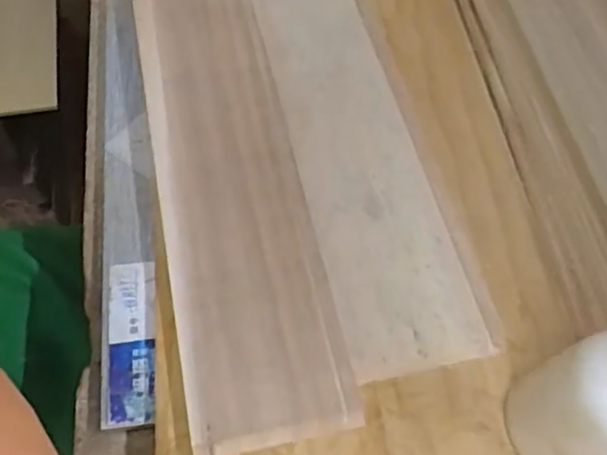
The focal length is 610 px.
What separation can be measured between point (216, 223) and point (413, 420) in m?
0.17

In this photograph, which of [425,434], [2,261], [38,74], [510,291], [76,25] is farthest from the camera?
[76,25]

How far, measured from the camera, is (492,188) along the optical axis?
16.94 inches

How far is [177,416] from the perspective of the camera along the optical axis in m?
0.34

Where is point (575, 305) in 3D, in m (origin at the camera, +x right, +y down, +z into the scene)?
(0.169, 0.049, 0.386)

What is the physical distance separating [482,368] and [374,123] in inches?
6.93

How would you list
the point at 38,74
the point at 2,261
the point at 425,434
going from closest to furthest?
the point at 425,434 < the point at 2,261 < the point at 38,74

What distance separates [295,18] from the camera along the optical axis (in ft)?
1.62

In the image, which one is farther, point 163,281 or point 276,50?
point 276,50

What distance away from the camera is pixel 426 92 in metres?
0.47

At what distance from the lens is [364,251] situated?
39.0cm

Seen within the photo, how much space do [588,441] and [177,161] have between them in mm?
289

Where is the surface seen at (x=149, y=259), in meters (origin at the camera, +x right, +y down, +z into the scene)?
(-0.101, 0.021, 0.401)

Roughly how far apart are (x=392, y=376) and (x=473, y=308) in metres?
0.07

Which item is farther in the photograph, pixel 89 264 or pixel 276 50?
pixel 276 50

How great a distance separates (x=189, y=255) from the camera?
1.242 feet

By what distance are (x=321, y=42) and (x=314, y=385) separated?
27.0 cm

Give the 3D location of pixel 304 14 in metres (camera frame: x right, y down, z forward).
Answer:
(0.001, -0.175, 0.497)

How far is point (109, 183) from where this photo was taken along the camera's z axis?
431 mm

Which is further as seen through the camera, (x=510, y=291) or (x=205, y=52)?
(x=205, y=52)

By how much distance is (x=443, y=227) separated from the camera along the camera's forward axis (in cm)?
39.8

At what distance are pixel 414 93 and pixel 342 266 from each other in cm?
16.1

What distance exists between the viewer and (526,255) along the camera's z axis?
0.40 m
